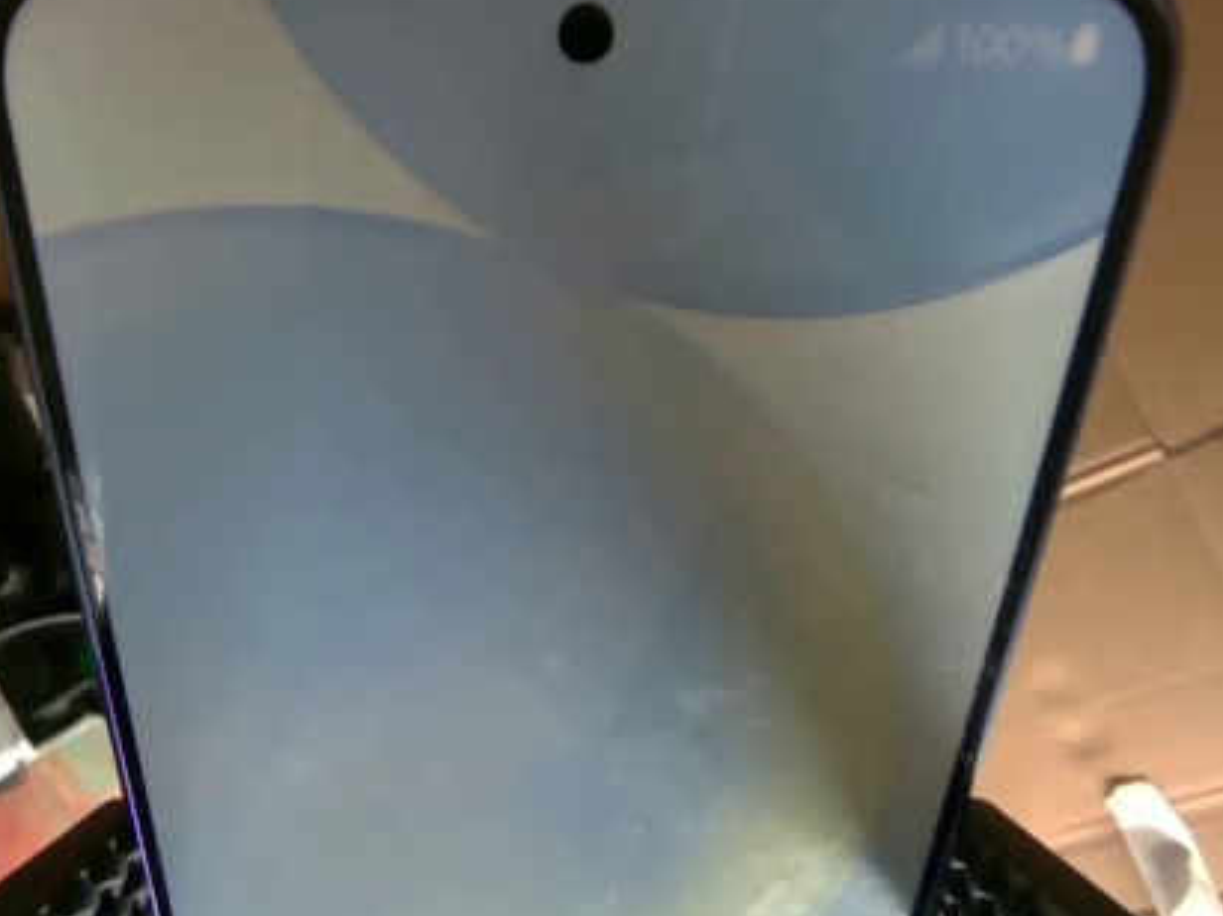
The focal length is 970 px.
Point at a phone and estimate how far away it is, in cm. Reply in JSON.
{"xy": [563, 286], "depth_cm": 6.4}
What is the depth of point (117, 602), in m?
0.08
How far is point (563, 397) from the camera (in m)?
0.07
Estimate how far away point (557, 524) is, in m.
0.07
